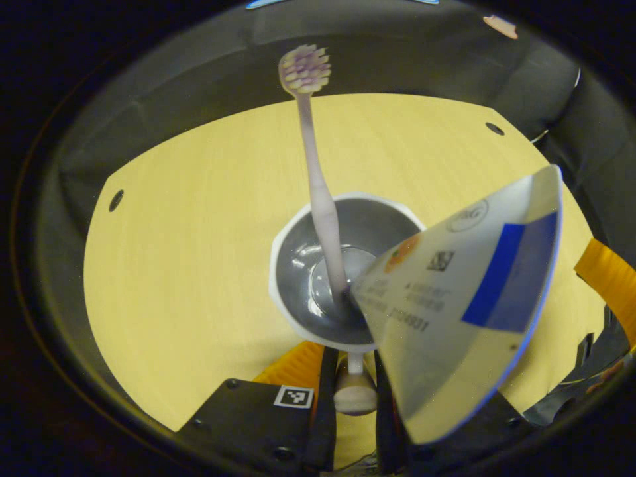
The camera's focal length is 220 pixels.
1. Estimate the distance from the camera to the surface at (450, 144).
28.7 cm
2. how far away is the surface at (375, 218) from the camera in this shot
12.2 cm
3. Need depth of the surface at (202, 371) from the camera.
17.5 cm
